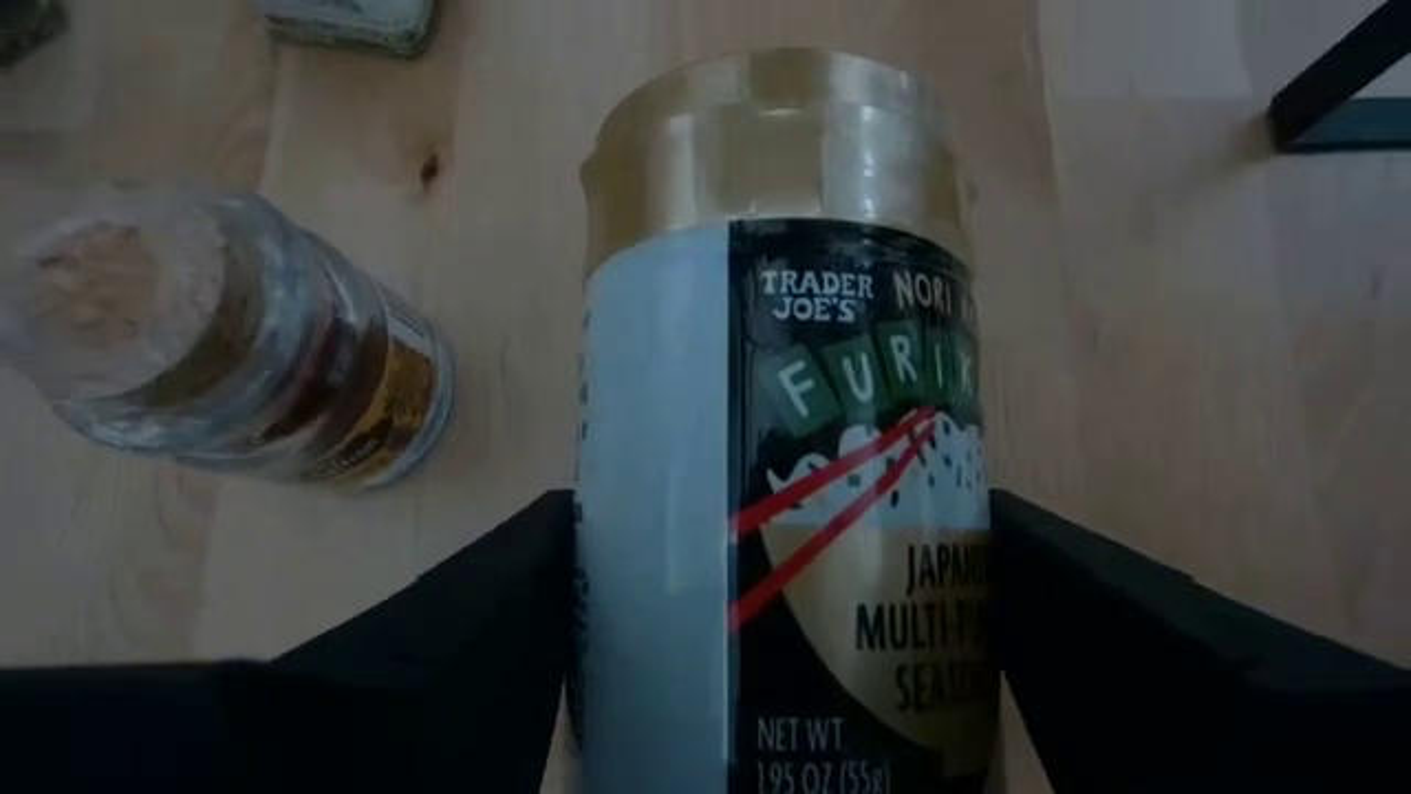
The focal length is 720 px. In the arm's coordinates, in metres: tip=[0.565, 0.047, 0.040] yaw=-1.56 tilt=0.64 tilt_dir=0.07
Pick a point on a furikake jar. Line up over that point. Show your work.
Furikake jar: at (770, 477)
Spot straight below the gripper: (780, 519)
Gap right in the picture ≈ -0.002 m
Gap up in the picture ≈ 0.001 m
Picture right, in the arm's axes = (cos(yaw), sin(yaw)) = (cos(-1.56), sin(-1.56)) = (0.011, -1.000)
Picture up, in the arm's axes = (-sin(yaw), cos(yaw)) = (1.000, 0.011)
Move = gap right × picture right + gap up × picture up = -0.002 × (0.011, -1.000) + 0.001 × (1.000, 0.011) = (0.001, 0.002) m
Target = tip + move = (0.565, 0.047) + (0.001, 0.002) = (0.566, 0.049) m
Length of the move = √(0.001² + 0.002²) = 0.002 m
Lined up before moving (within 0.02 m)? 0.002 < 0.02, so yes
